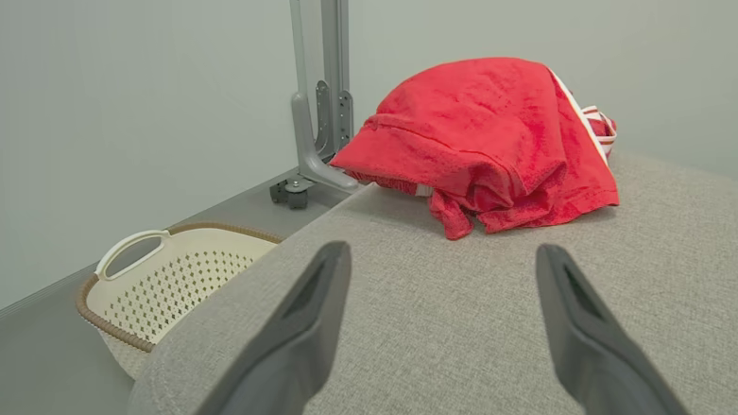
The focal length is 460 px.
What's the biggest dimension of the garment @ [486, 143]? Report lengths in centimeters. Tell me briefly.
Measured end to end, the garment @ [486, 143] is approximately 22.2 cm.

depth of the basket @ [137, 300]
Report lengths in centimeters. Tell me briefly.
From the lens, the basket @ [137, 300] is about 65.1 cm away.

